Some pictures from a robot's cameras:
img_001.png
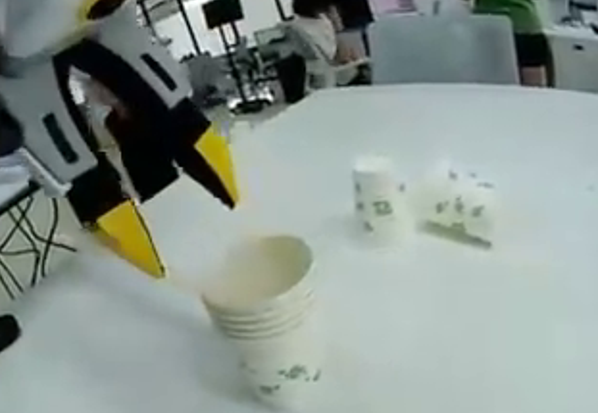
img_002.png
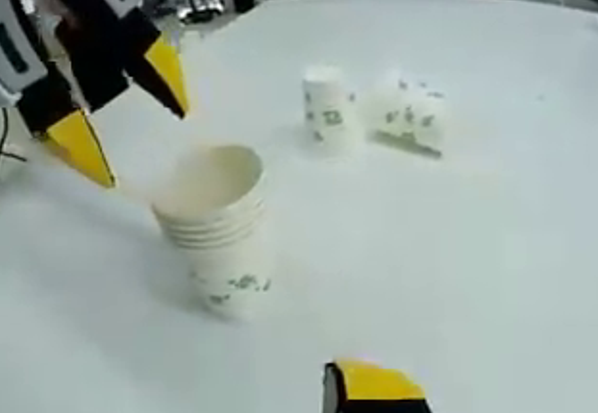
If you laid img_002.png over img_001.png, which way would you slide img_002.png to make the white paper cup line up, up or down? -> down
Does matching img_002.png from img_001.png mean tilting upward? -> no
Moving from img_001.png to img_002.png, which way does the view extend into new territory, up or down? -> down
